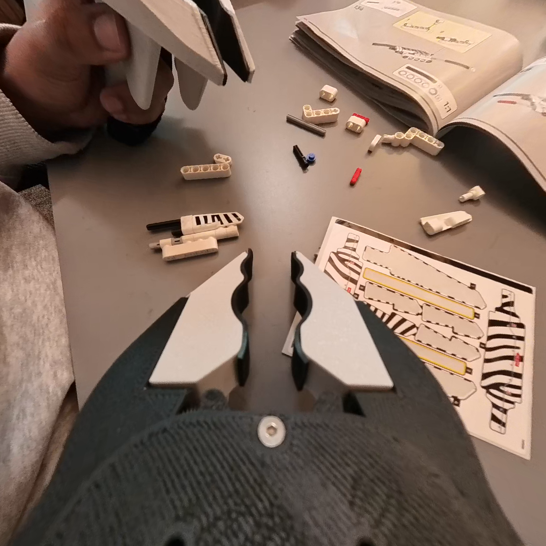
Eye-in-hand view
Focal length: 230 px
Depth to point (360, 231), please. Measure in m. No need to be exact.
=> About 0.17 metres.
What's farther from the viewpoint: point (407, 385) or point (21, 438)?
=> Probably point (21, 438).
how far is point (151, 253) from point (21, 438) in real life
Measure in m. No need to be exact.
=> Around 0.12 metres.
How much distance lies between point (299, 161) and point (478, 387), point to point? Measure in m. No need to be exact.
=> I get 0.20 metres.
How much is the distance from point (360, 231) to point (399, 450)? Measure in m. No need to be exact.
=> It's about 0.15 metres.
